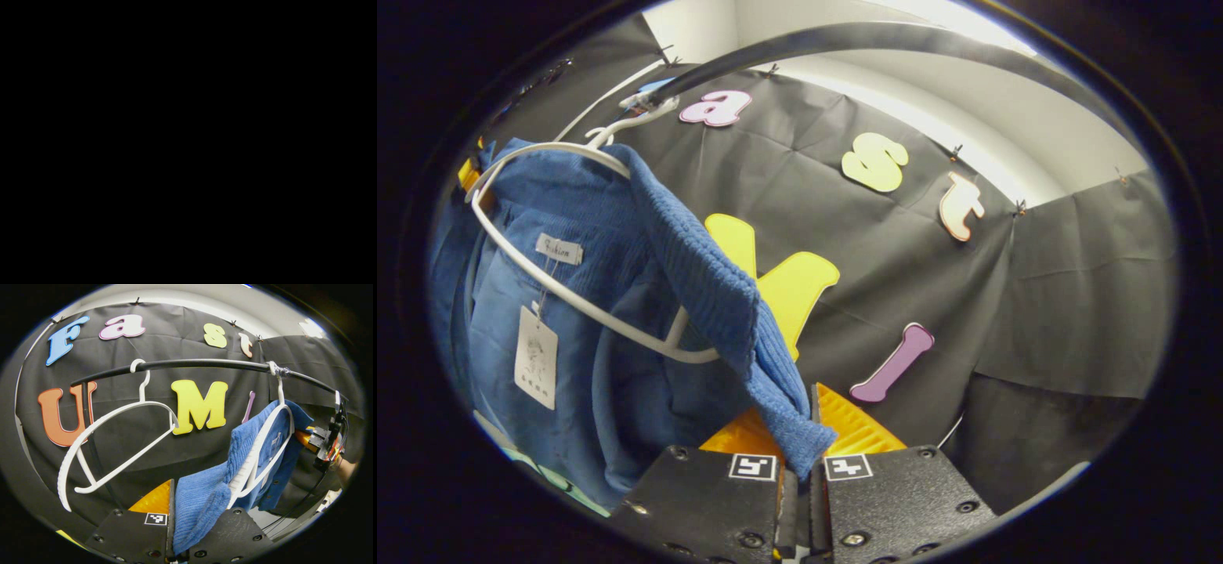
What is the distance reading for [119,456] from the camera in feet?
1.519

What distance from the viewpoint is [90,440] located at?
229 mm

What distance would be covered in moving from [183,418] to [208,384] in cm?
24.3

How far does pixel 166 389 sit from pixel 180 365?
0.355m

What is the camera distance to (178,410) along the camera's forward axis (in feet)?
1.829

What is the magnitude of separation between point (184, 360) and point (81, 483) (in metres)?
0.695

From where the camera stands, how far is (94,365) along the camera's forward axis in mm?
334

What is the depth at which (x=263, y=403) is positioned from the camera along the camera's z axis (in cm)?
83.5

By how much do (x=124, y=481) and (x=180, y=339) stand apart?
32.90 inches

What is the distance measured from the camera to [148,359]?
0.443 m

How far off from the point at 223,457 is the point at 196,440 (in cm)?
29.0

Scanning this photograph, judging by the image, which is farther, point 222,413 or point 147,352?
point 222,413

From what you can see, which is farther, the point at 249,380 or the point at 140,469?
the point at 249,380

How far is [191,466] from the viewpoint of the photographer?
662 mm

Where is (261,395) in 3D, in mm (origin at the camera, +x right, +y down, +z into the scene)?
(571, -247, 799)

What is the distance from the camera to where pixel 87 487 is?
38.4 centimetres

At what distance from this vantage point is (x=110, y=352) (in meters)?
0.352

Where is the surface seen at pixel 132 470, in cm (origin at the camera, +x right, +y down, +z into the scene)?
(-24.7, 24.6, 49.6)

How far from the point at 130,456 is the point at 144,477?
0.150 m

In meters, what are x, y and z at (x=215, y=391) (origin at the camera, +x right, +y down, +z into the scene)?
(0.153, -0.197, 0.625)

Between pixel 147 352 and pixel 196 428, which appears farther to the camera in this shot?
pixel 196 428
